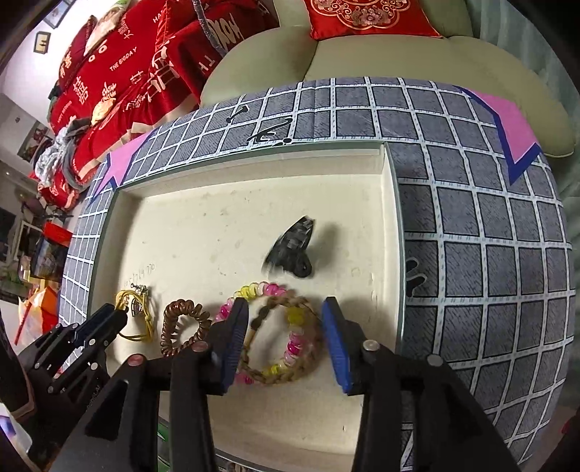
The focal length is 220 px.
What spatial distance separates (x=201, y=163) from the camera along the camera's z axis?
0.553 ft

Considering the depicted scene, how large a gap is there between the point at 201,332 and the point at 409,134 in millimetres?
230

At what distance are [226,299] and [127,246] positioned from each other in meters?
0.161

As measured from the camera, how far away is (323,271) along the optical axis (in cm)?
14.3

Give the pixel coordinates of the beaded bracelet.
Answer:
[290, 348]

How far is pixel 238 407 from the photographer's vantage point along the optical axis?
13.1 cm

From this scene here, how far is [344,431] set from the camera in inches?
4.22

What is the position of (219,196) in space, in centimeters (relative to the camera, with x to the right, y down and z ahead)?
(-5.7, -4.6, 18.8)

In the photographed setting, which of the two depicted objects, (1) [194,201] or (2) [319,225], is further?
(1) [194,201]

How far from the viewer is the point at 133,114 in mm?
662

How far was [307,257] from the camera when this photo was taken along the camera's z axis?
0.142 m

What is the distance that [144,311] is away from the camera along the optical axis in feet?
0.572

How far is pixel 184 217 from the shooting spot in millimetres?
196

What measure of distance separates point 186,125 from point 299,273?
0.880 feet

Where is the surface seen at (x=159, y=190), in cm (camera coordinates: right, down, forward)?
(-13.6, -6.3, 21.2)

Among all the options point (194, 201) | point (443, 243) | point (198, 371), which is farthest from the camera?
point (194, 201)

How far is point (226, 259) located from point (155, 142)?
0.259m

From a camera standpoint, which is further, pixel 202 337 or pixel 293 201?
pixel 293 201
